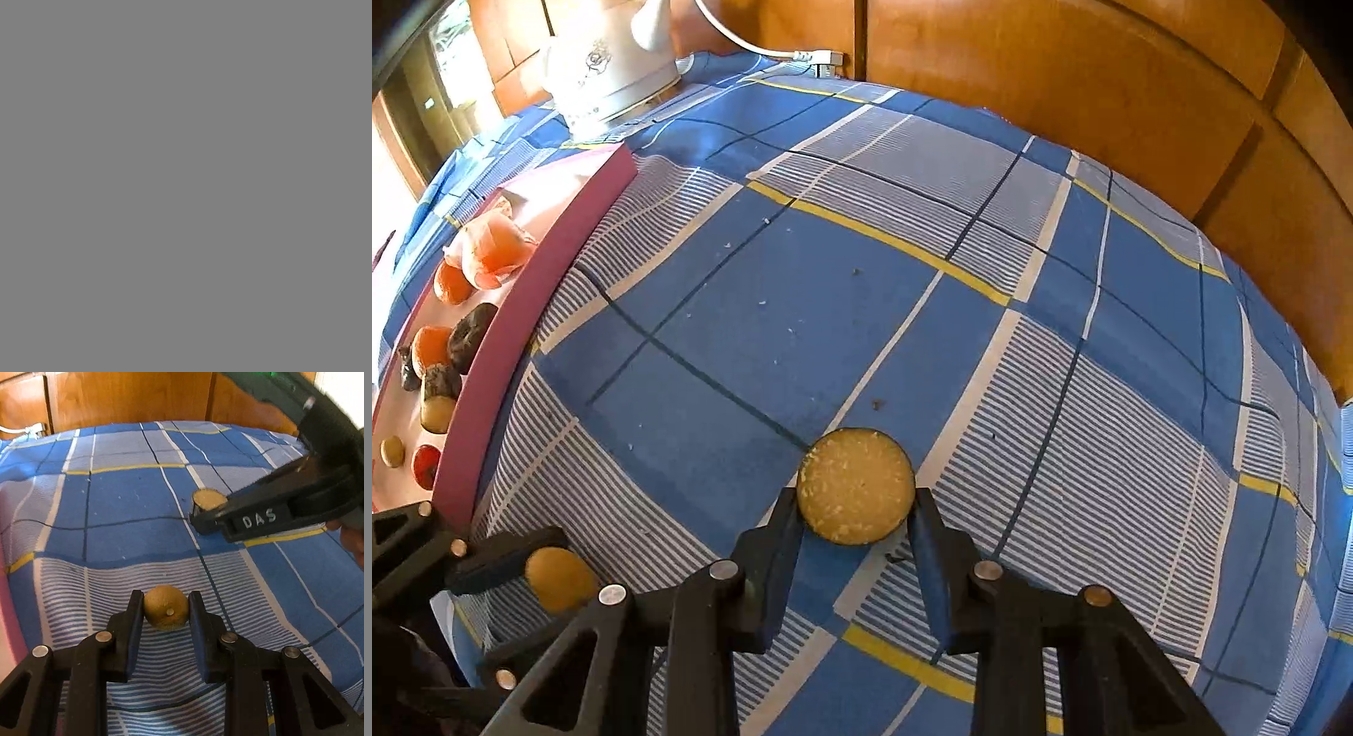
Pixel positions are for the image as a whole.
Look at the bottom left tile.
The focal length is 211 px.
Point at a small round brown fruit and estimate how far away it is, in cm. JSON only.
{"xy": [163, 604], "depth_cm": 10.7}
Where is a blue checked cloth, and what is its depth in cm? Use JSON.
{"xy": [115, 507], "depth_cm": 20.8}
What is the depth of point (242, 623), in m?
0.131
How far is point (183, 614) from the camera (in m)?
0.108
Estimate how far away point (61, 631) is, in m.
0.110
